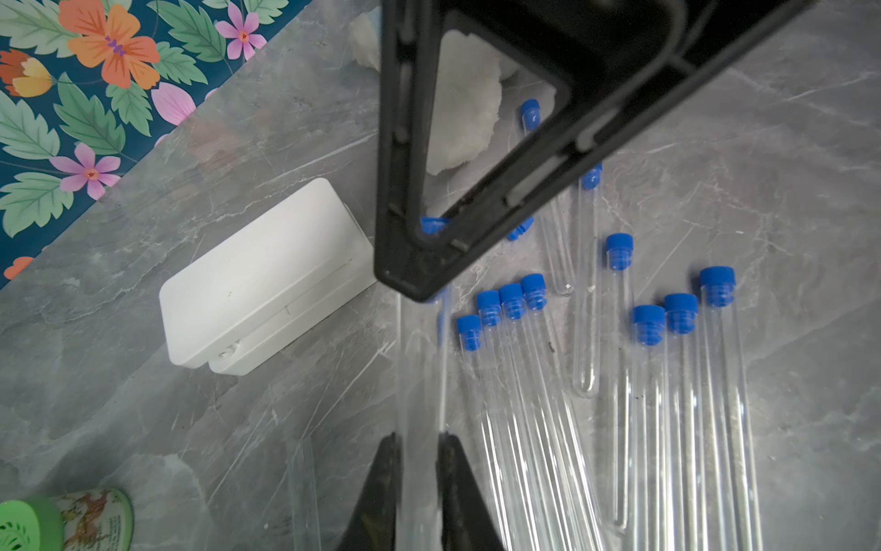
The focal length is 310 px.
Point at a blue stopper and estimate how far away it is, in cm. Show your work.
Position in the image: (717, 278)
Edges: (717, 266), (717, 306)
Apparent size = 306 - 266 = 40 px
Physical size ≈ 2.3 cm
Distance = focal length * physical size / apparent size = 310 * 2.3 / 40 = 17.8 cm
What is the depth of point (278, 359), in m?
0.237
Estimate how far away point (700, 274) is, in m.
0.193
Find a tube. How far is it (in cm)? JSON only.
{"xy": [738, 521], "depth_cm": 15.2}
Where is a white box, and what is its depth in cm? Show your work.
Position in the image: (292, 267)
Edges: (169, 353), (356, 222)
Apparent size = sqrt((356 - 169)^2 + (353 - 222)^2) = 228 px
Physical size ≈ 14.1 cm
Distance = focal length * physical size / apparent size = 310 * 14.1 / 228 = 19.2 cm
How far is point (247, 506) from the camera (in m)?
0.203
